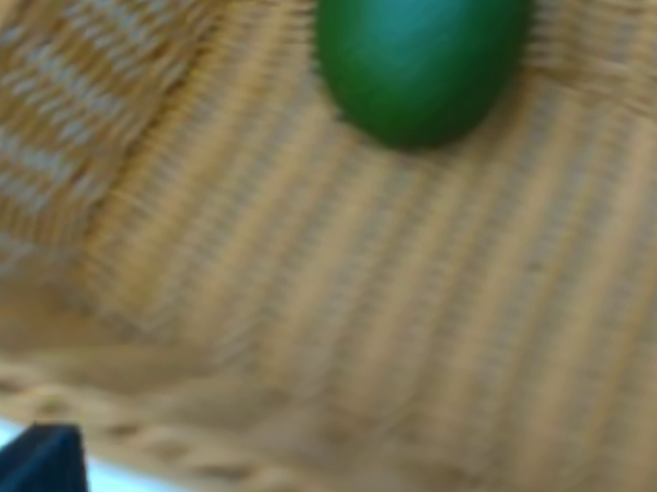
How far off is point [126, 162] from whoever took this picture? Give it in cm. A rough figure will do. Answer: It's 29 cm away.
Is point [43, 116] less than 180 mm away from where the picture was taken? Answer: no
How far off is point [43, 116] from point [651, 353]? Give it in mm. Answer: Close to 176 mm.
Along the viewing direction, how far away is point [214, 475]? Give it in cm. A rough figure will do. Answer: About 20 cm from the camera.
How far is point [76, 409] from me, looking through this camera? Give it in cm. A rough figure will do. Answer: Approximately 21 cm.
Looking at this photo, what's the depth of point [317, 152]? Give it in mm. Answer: About 289 mm from the camera.
